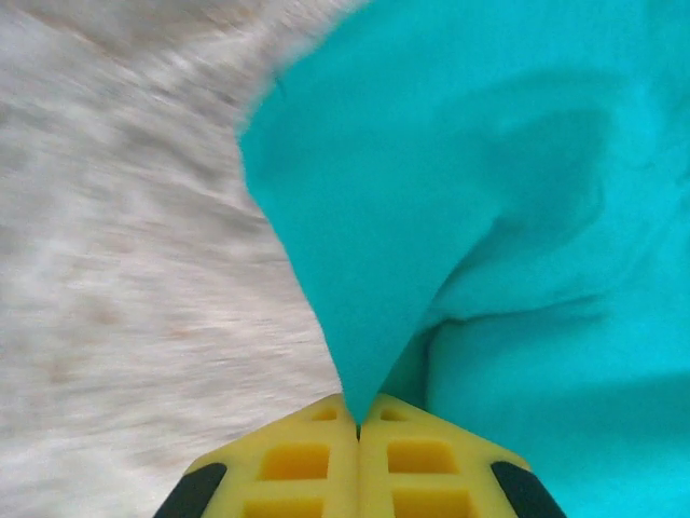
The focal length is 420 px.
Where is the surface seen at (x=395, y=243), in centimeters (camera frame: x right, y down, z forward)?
(1.5, -0.5, 14.0)

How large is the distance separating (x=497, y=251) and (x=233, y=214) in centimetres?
9.9

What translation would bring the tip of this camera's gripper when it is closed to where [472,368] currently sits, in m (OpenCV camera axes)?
(0.038, 0.000, 0.042)

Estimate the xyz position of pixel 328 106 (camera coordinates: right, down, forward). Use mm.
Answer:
(-8, -53, 146)

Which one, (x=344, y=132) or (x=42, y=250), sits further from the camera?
(x=42, y=250)

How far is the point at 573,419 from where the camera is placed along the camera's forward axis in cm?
13.1

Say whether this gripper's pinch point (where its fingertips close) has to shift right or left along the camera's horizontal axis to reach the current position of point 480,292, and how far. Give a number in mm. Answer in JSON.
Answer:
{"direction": "right", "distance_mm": 40}

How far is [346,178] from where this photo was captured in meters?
0.144

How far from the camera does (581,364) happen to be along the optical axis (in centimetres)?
13.1

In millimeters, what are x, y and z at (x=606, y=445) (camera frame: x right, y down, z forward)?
(79, 57, 130)

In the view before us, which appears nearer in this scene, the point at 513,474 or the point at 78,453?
the point at 513,474

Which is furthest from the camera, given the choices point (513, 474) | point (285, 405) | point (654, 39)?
point (285, 405)

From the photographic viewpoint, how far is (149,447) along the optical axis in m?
0.196

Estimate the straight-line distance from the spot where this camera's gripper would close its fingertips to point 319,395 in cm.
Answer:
7.6

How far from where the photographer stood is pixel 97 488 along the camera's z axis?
211mm

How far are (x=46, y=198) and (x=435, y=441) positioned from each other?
208 mm

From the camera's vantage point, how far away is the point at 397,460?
7.0 cm

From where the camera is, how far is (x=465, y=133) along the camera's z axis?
0.136 metres

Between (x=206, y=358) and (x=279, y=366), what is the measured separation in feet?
0.114

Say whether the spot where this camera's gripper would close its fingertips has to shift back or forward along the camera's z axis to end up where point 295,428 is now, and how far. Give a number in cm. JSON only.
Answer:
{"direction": "back", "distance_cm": 2.0}

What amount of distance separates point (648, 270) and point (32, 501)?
0.309m

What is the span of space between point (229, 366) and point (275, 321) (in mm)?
31

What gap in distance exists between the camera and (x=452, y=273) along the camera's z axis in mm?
136

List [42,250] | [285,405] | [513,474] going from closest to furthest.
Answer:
[513,474], [285,405], [42,250]

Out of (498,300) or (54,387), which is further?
(54,387)

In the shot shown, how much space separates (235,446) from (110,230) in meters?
0.153

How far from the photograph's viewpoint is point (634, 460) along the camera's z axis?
12.8 centimetres
